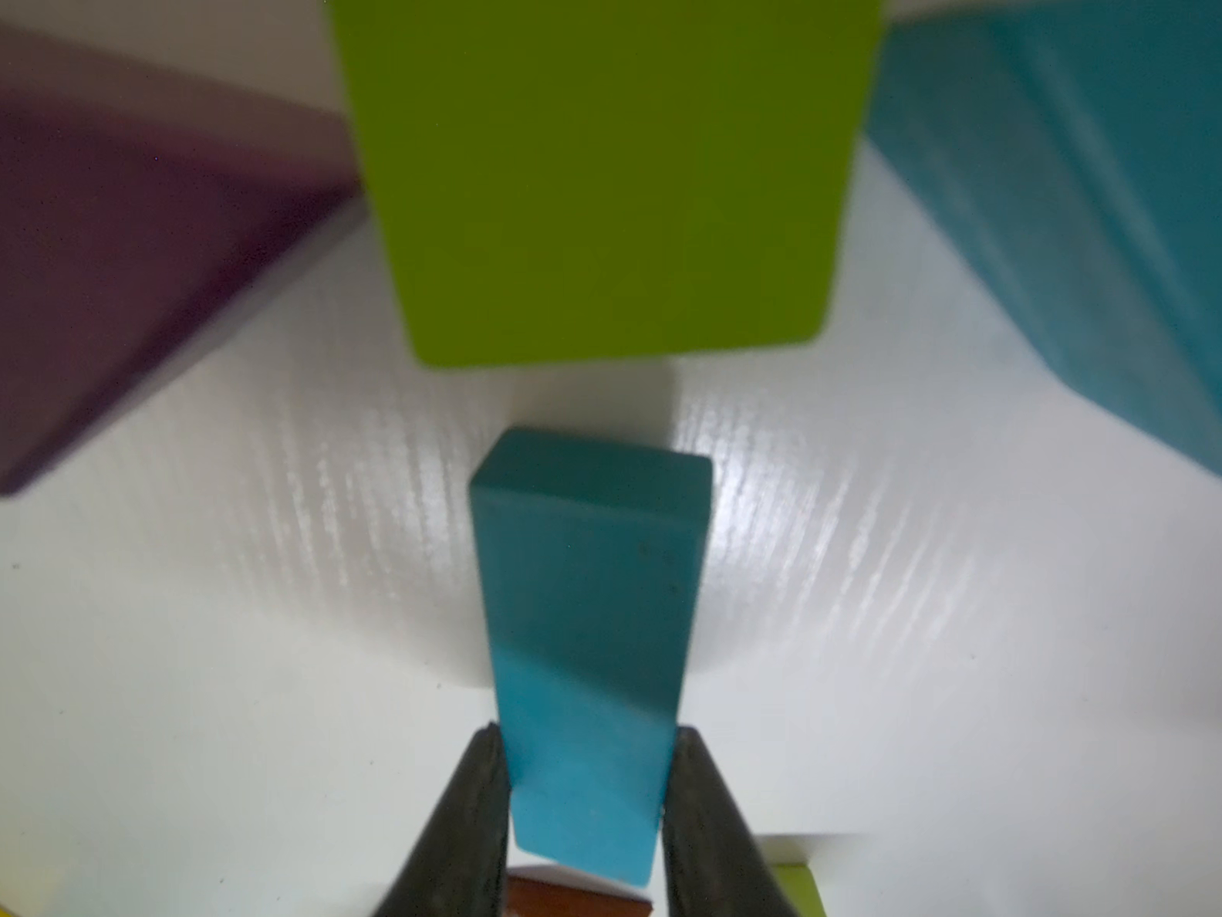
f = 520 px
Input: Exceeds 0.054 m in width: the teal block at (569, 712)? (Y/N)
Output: N
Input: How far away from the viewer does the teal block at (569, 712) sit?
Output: The distance between the lens and the teal block at (569, 712) is 8.0 cm.
